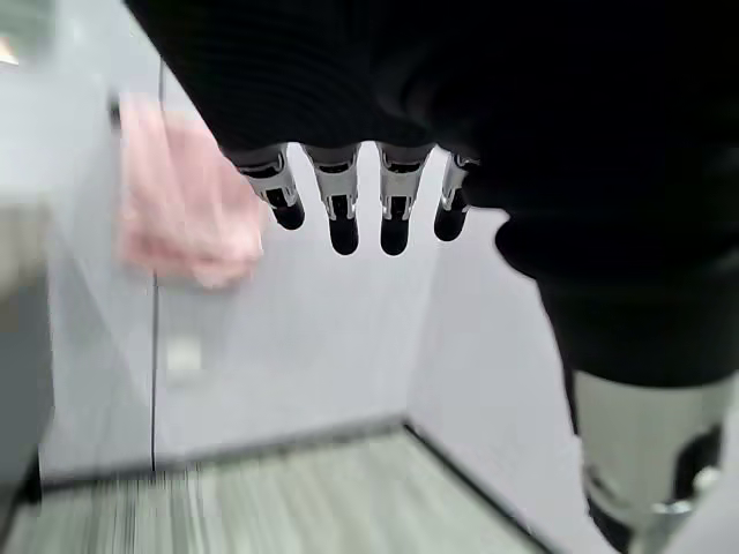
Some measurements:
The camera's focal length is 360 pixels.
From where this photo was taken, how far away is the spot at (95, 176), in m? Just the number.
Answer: 0.686
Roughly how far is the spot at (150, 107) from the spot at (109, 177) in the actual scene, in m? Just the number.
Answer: 0.155
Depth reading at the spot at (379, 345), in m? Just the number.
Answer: 1.104
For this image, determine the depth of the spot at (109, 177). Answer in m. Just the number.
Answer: 0.696
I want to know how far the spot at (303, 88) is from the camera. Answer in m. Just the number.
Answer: 0.076
